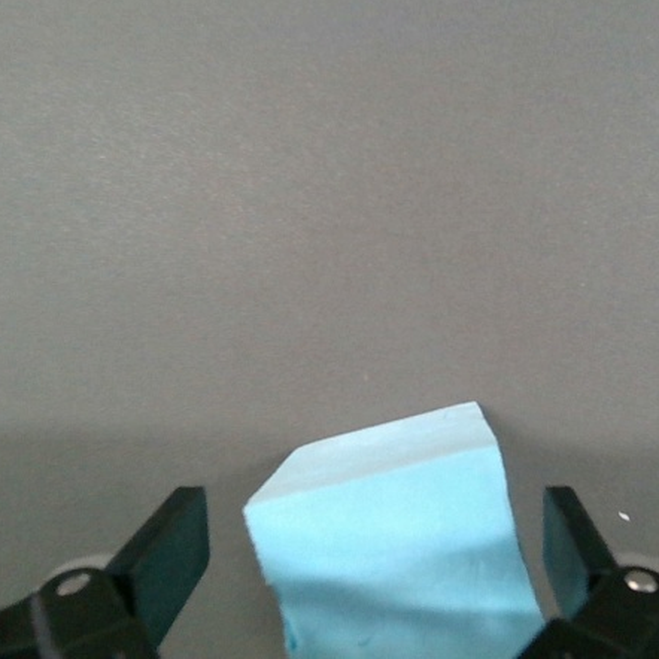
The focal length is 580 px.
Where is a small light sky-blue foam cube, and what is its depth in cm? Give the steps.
Location: (383, 533)
Opposite edges: (271, 586), (513, 524)
Apparent size = sqrt((513 - 271)^2 + (586 - 524)^2) = 250 px
Physical size: about 6.3 cm
Depth = focal length * physical size / apparent size = 580 * 6.3 / 250 = 14.6 cm
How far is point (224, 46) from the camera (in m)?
0.20
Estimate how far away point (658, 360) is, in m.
0.19
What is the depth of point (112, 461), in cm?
19.6
